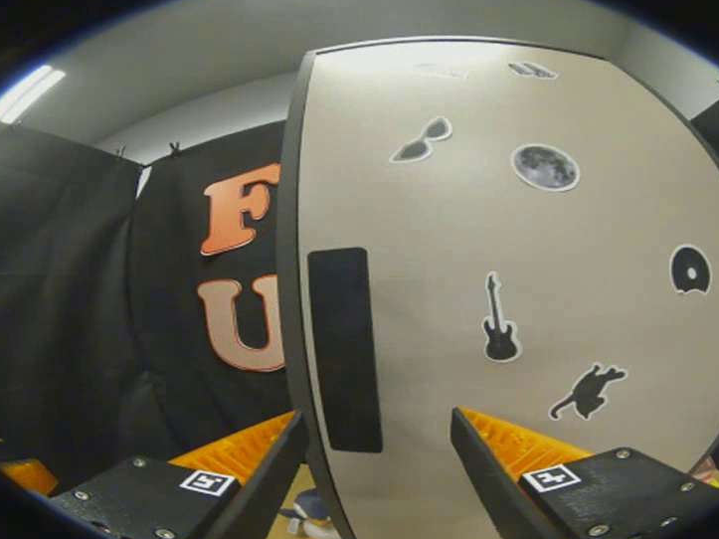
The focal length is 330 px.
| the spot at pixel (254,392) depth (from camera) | 32.0 inches. |
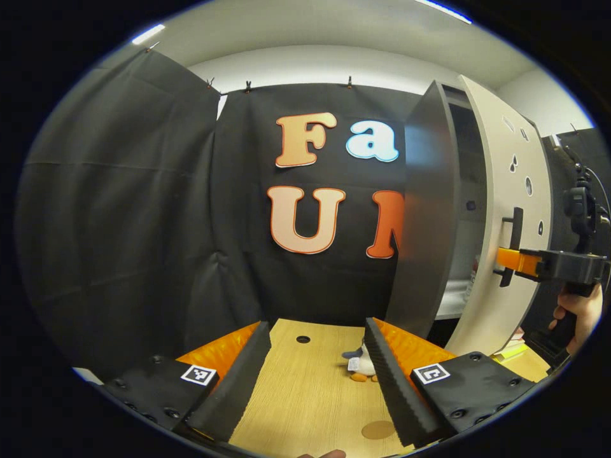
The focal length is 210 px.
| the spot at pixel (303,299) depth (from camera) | 34.4 inches. |
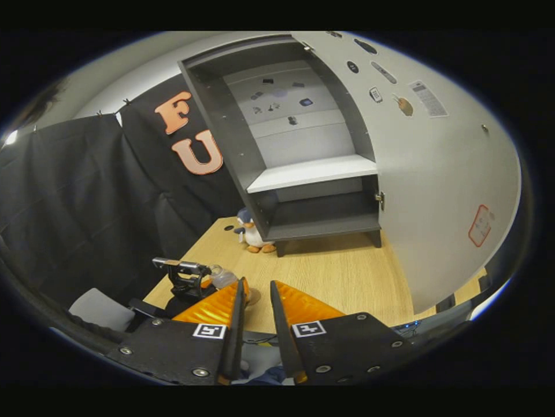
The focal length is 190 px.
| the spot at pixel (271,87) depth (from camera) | 26.2 inches. |
